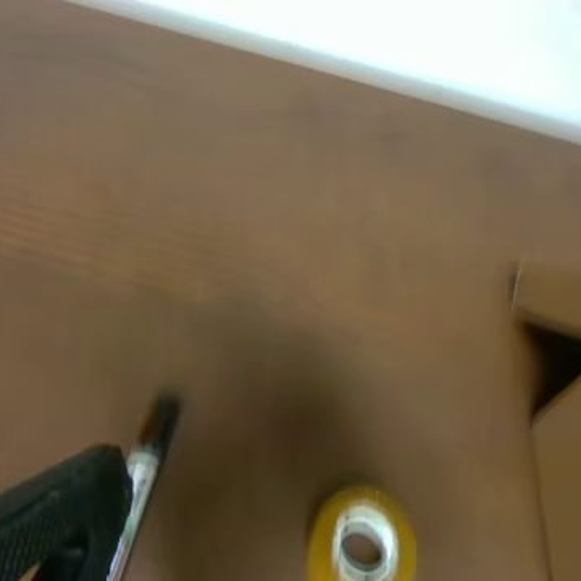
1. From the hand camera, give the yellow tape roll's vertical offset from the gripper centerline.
6.6 in down
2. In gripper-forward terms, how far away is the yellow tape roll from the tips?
4.8 in
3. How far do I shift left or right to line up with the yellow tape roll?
0.1 in left
